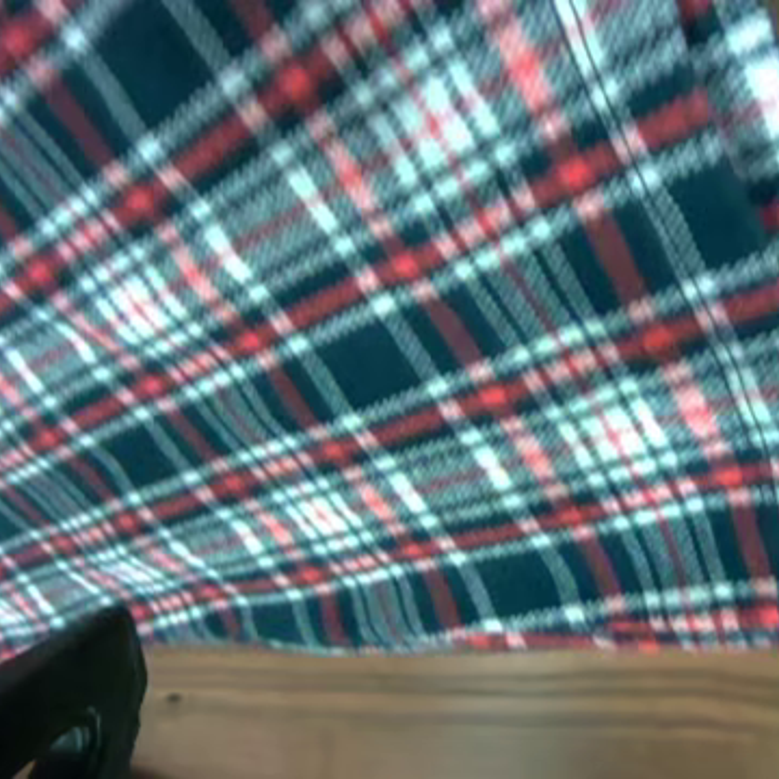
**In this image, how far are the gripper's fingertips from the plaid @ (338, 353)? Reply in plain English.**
From the fingertips, the distance to the plaid @ (338, 353) comes to 87 millimetres.

